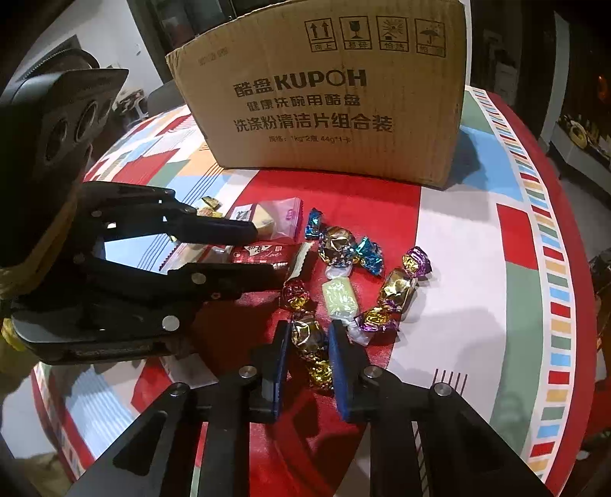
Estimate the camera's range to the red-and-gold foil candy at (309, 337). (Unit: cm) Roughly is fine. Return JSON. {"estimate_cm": 11}
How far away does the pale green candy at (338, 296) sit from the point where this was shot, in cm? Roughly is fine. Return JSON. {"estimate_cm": 13}
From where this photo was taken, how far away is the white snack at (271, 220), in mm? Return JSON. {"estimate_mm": 168}
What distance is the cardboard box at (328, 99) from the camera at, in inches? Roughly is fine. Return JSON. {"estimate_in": 5}
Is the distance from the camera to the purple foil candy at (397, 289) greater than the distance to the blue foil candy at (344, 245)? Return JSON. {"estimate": false}
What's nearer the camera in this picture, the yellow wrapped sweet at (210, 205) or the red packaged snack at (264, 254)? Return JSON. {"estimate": "red packaged snack"}
